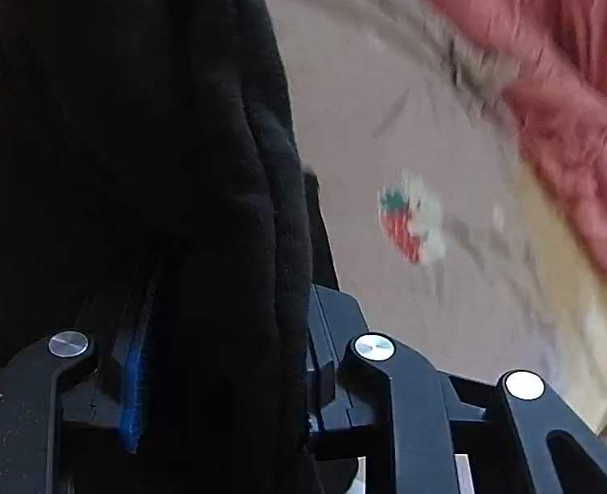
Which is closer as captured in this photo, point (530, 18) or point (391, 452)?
point (391, 452)

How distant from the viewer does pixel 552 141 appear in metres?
0.842

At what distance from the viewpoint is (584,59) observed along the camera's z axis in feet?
2.767

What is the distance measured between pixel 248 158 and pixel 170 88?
0.067ft

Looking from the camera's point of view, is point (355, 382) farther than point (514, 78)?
No

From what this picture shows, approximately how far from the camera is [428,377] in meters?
0.080

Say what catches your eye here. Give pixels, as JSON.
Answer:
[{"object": "small black fleece garment", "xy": [90, 118]}]

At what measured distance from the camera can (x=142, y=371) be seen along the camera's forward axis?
0.082m

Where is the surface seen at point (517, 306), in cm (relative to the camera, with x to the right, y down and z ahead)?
(27.0, 8.6, 59.3)

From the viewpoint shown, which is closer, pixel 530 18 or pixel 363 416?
pixel 363 416

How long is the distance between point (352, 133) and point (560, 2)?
678 mm

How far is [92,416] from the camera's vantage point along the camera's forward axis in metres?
0.070

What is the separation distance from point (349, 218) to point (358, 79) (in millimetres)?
158

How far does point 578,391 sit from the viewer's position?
72.4 cm

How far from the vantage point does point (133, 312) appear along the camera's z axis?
0.089 metres

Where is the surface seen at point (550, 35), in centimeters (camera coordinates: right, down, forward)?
(50.3, -37.6, 83.9)

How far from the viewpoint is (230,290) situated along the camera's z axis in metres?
0.088

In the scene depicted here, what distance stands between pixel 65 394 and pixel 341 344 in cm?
4.8
